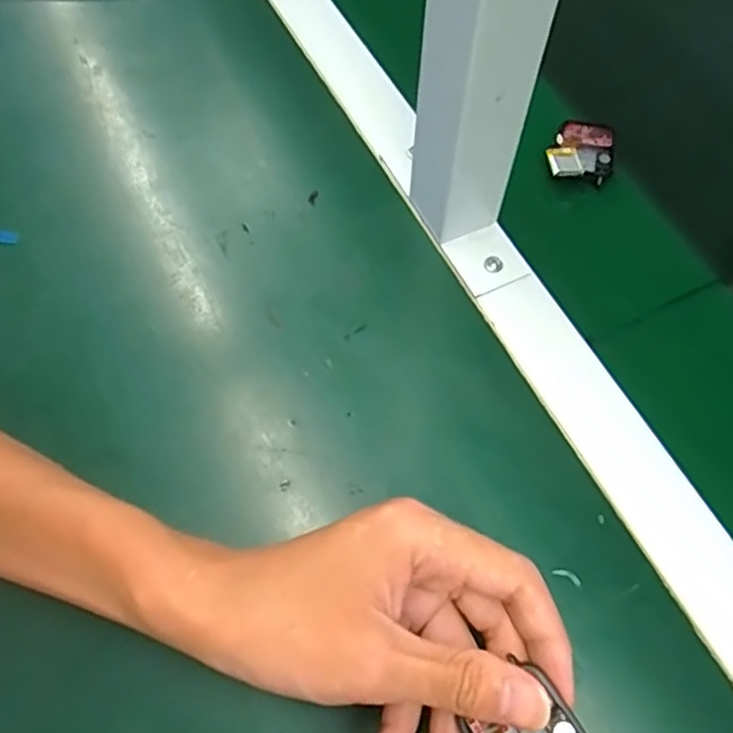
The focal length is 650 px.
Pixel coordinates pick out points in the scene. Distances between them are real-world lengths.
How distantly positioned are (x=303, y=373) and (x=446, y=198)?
0.12 metres

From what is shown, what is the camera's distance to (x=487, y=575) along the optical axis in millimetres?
239

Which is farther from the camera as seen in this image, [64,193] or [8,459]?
[64,193]

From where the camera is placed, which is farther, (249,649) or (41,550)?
(41,550)

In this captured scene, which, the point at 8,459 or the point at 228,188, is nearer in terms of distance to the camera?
the point at 8,459

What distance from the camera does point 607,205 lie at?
41.8 centimetres

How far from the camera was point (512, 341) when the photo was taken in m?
0.36

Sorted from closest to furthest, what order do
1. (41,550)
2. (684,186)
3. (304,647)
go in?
1. (304,647)
2. (41,550)
3. (684,186)

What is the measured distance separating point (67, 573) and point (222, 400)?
11.6 centimetres

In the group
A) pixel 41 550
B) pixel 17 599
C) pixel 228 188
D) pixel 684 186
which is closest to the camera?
pixel 41 550

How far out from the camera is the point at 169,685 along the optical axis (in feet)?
0.93

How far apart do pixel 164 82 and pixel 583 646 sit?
1.383 feet

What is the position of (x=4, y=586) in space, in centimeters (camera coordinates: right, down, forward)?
(-15.9, 9.7, 28.8)

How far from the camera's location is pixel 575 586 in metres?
0.30

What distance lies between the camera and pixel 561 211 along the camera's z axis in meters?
0.42

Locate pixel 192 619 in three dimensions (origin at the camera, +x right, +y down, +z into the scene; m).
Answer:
(-0.061, 0.089, 0.231)

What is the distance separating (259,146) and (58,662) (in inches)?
11.97

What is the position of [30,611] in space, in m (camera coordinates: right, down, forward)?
(-0.148, 0.108, 0.288)

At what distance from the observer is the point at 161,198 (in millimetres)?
401

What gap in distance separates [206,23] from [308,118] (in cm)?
12.1

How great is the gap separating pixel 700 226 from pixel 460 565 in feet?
2.01

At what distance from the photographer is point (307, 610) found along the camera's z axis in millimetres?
226

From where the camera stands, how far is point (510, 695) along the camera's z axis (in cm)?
22.1
